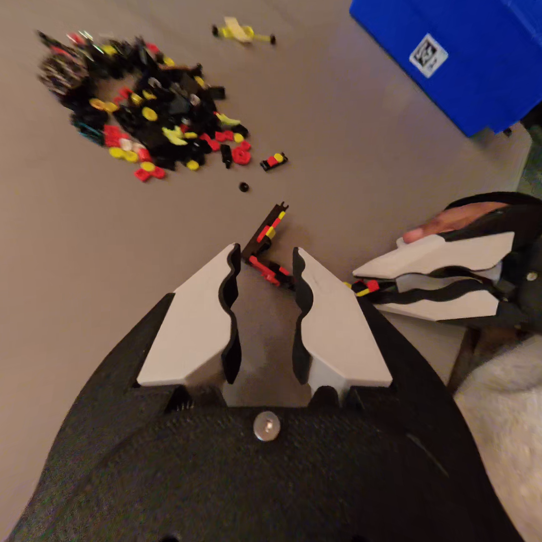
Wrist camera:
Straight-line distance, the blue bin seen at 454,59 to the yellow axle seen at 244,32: 282 mm.
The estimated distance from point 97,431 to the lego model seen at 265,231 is 135 mm.
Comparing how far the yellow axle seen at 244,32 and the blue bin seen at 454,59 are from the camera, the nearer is the yellow axle.
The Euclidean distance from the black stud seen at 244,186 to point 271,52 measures 182 mm.
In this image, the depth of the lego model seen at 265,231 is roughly 165 mm.
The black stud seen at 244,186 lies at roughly 194 mm from the camera.
